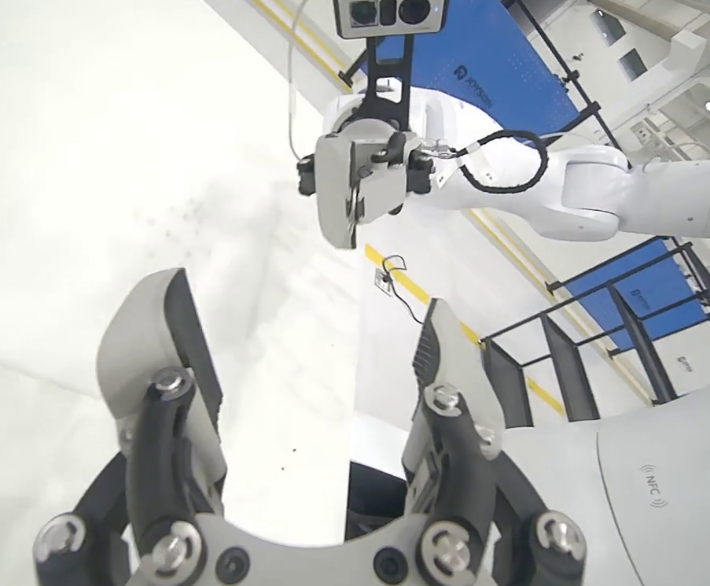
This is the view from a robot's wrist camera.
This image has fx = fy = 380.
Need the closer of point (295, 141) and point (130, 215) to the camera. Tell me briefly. Point (130, 215).
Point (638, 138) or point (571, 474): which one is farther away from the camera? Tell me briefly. Point (638, 138) lies farther out.
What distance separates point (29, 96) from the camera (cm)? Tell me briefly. It's about 28.2 cm away.
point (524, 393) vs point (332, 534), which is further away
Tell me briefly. Point (524, 393) is deeper.
